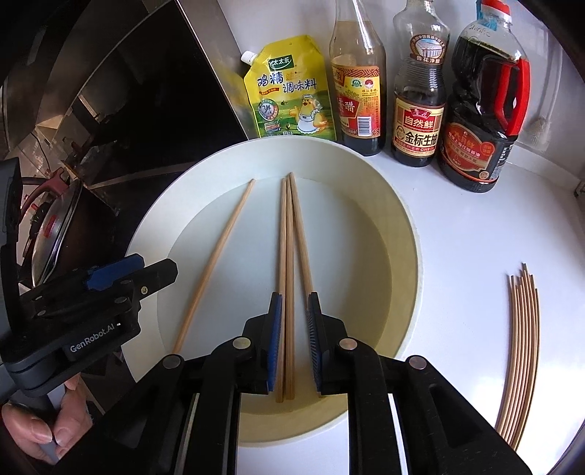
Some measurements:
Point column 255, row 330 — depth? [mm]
88 mm.
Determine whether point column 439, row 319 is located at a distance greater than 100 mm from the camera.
Yes.
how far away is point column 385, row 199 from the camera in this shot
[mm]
174 mm.
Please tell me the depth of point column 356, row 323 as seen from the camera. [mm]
175 mm.
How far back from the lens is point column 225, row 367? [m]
0.063 m.
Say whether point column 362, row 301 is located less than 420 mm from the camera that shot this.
Yes.
